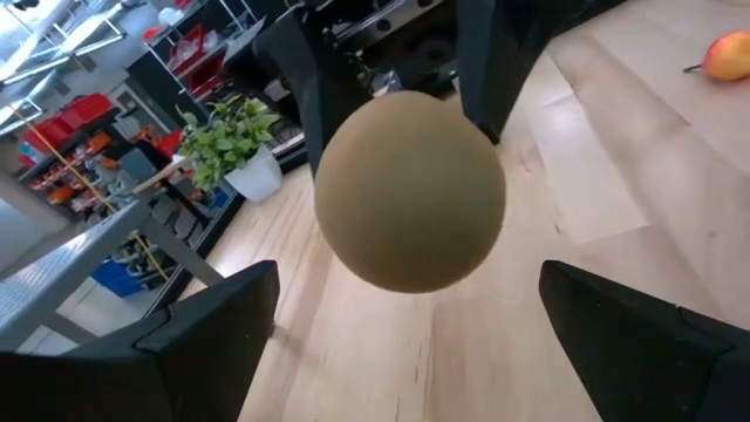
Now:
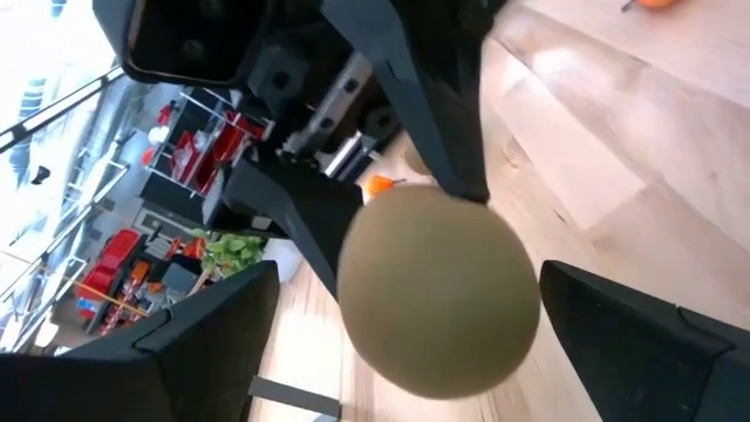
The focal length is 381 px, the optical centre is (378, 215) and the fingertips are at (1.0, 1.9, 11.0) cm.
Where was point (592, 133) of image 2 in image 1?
[615, 165]
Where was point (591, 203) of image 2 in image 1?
[590, 224]
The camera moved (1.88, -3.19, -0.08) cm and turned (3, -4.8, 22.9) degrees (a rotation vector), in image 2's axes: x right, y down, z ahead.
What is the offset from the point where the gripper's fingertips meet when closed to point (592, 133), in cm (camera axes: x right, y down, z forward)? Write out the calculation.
In image 1: (615, 165)
Lens distortion: small
Corrected for the turn = (615, 165) rotated by (-3, 4.8, -22.9) degrees = (621, 84)
Shift in y = 84 - 133 = -49 px
Pixels from centre = 84 - 215 = -131 px
Depth = (focal length × move down - pixels from centre × move ahead) / shift = (381 × (-3.19) - (-131) × (-0.08)) / (-49) = (-1215.39 - 10.48) / (-49) = -1225.87 / (-49) = 25.0 cm
Right of the camera ≈ 14.2 cm
Down from the camera ≈ -5.5 cm
From the fingertips = (right, down, depth) - fingertips = (14.2, -5.5, 25.0) - (1.0, 1.9, 11.0) = (13.2, -7.4, 14.0) cm
Is that point where the fingertips would close? no
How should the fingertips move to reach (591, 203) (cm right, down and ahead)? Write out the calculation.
In image 1: (590, 224)
Lens distortion: small
Corrected for the turn = (590, 224) rotated by (-3, 4.8, -22.9) degrees = (622, 151)
Shift in y = 151 - 203 = -52 px
Pixels from centre = 151 - 215 = -64 px
Depth = (focal length × move down - pixels from centre × move ahead) / shift = (381 × (-3.19) - (-64) × (-0.08)) / (-52) = (-1215.39 - 5.12) / (-52) = -1220.51 / (-52) = 23.5 cm
Right of the camera ≈ 13.3 cm
Down from the camera ≈ -0.7 cm
From the fingertips = (right, down, depth) - fingertips = (13.3, -0.7, 23.5) - (1.0, 1.9, 11.0) = (12.3, -2.6, 12.5) cm
Is that point where the fingertips would close? no
